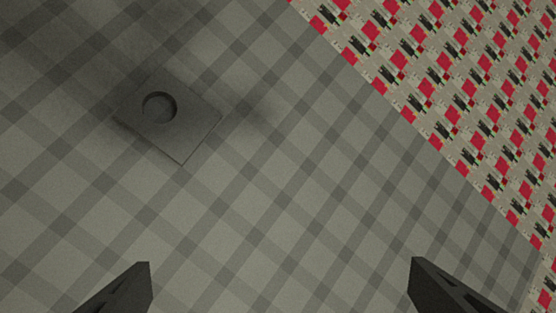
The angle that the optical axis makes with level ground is 71°.
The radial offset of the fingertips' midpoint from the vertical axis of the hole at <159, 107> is 0.127m.
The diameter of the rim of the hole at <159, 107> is 0.032m.
